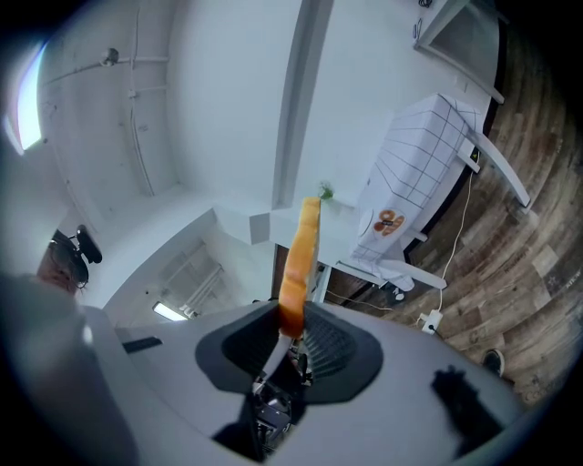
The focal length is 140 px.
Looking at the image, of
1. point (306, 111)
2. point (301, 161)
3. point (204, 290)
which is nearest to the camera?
point (306, 111)

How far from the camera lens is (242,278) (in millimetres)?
2849

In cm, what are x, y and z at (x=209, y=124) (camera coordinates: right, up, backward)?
(-78.3, 100.1, -97.5)

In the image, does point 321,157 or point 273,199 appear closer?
point 321,157

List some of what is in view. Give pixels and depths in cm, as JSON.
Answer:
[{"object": "bread", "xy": [298, 255], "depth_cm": 11.3}]

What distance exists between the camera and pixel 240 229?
1.386 metres

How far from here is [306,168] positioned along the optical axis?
1.100m

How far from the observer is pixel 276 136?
2.874ft

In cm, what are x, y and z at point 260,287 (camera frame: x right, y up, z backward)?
(-70.4, -118.9, -272.5)

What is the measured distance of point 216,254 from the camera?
8.808 ft

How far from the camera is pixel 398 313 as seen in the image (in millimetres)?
963

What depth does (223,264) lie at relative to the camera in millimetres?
2822

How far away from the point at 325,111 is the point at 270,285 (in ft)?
8.627

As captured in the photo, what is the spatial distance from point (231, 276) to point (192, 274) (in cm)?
90.1

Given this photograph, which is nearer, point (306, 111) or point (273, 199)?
point (306, 111)

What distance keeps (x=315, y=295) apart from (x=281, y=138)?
149.5 centimetres

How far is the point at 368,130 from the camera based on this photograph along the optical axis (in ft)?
2.457

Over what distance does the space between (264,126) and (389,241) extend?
1090 mm
